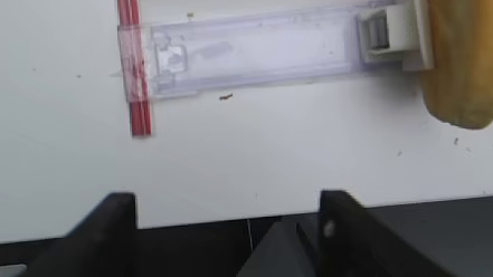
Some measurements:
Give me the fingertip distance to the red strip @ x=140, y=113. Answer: 16.7 cm from the fingertips.
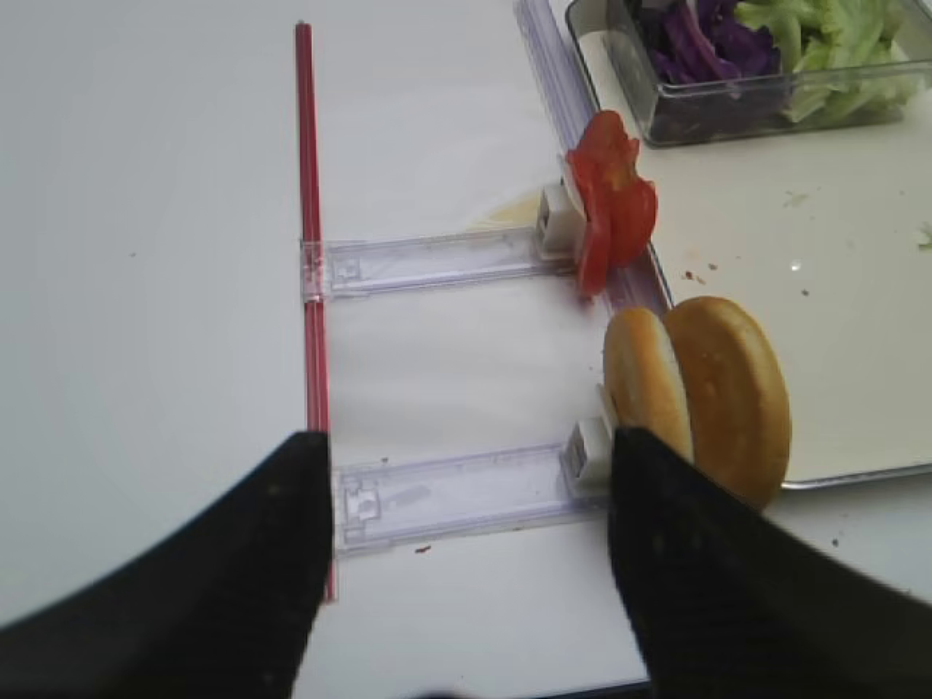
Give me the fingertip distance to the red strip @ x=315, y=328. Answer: 27.5 cm from the fingertips.
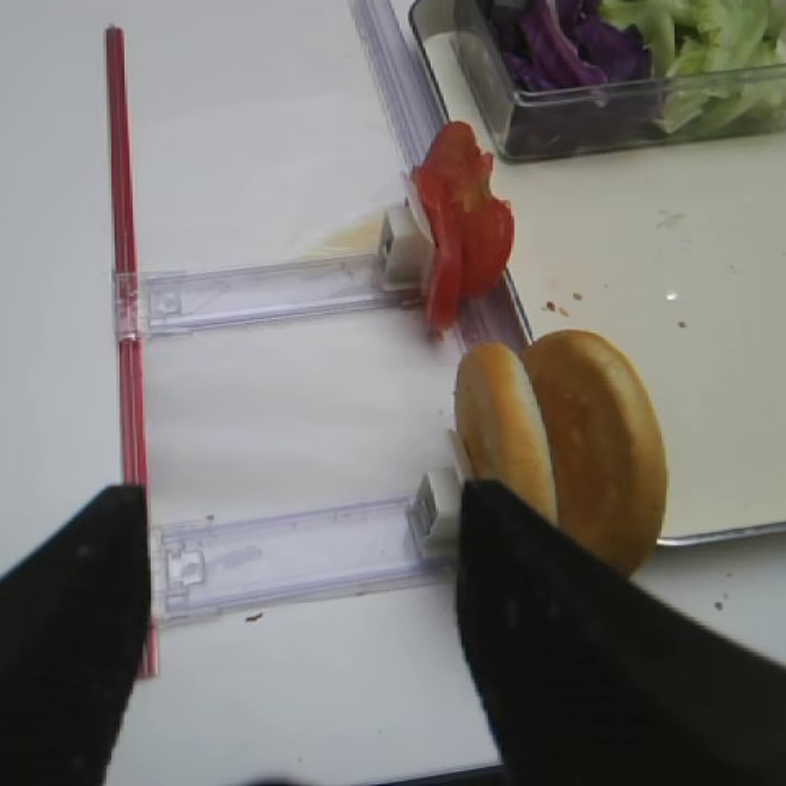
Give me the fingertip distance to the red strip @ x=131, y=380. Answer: 27.2 cm from the fingertips.
